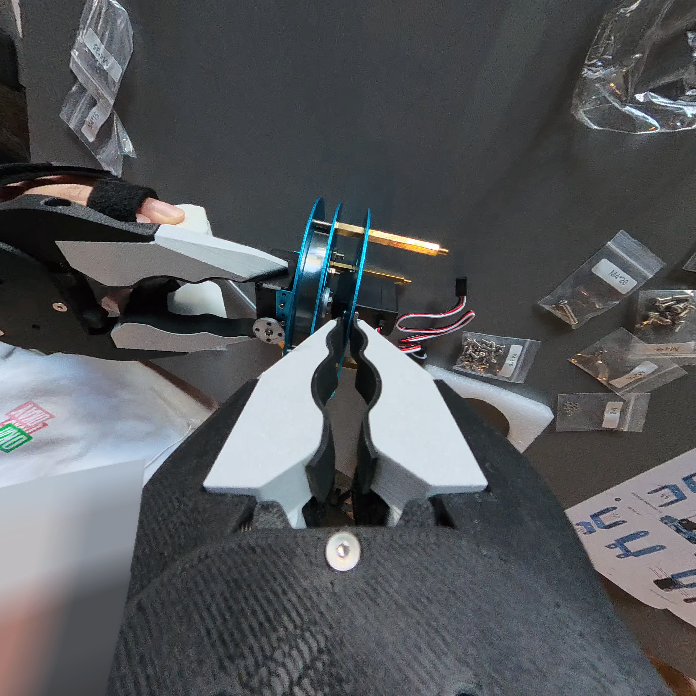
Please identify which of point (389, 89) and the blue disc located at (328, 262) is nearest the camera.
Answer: The blue disc located at (328, 262).
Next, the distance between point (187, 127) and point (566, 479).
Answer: Roughly 45.8 centimetres.
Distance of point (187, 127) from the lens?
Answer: Roughly 21.3 centimetres.
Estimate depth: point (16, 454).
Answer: Roughly 25.7 centimetres.
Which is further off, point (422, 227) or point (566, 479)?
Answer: Point (566, 479).
